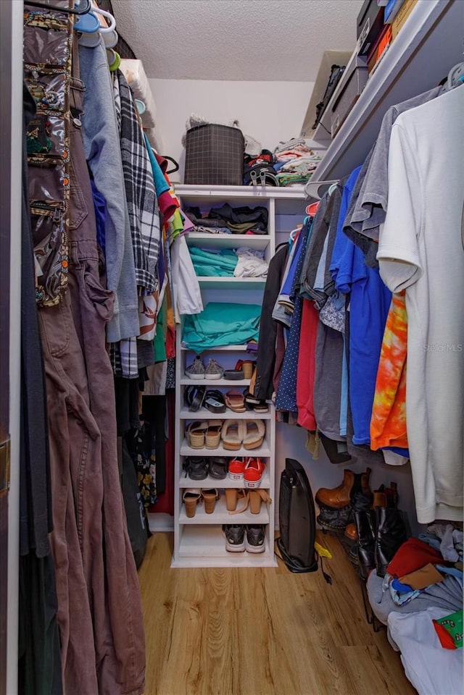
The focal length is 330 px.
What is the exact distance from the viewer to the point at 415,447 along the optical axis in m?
0.64

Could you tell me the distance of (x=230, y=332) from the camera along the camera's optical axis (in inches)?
68.1

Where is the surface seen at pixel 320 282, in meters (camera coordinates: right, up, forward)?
(0.26, 0.19, 0.96)

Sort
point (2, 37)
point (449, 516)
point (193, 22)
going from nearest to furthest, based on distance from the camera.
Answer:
1. point (2, 37)
2. point (449, 516)
3. point (193, 22)

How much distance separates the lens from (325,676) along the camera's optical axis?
109cm

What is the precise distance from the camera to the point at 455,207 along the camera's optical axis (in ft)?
2.06

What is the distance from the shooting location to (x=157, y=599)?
1.40m

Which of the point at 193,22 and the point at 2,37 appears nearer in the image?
the point at 2,37

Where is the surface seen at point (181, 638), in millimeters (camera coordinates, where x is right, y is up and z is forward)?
(-186, -1076, 1212)

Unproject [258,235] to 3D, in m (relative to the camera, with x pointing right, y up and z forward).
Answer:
(0.13, 0.57, 1.67)

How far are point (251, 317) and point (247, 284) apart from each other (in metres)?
0.18

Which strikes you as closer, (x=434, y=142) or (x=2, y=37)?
(x=2, y=37)

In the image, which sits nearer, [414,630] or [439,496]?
[439,496]

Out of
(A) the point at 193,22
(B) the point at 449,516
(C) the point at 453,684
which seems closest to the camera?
(B) the point at 449,516

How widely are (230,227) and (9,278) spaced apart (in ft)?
4.54

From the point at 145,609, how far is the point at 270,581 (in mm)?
562

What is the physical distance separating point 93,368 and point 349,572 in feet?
5.22

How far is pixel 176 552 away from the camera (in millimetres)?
1631

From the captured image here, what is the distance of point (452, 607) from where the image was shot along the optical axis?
38.2 inches

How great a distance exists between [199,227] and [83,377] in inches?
46.5

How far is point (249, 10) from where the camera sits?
4.76ft

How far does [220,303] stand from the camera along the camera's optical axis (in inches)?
72.8

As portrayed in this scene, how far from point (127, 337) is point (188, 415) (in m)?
0.88
